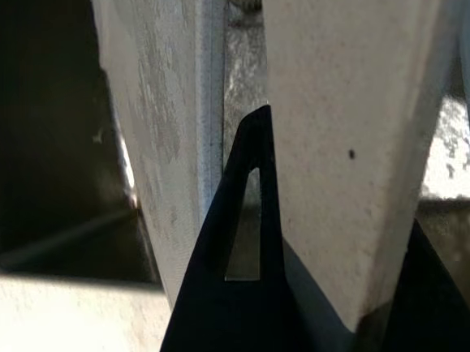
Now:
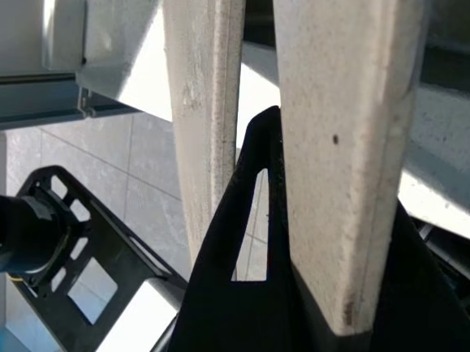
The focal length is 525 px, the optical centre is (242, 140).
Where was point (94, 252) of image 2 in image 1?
out of view
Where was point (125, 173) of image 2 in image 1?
out of view
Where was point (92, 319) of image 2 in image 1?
out of view
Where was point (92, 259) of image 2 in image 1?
out of view
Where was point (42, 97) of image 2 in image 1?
out of view
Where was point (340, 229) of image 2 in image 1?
on the gripper
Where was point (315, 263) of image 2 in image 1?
on the gripper
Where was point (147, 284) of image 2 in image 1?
out of view
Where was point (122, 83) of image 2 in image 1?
out of view
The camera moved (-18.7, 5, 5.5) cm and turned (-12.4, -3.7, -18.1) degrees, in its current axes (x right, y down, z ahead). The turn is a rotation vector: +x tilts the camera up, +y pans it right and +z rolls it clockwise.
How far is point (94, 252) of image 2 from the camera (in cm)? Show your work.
In image 1: out of view, so can't triangulate
Depth ≈ 60.7 cm
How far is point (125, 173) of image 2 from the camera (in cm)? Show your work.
In image 1: out of view, so can't triangulate
Depth ≈ 197.4 cm
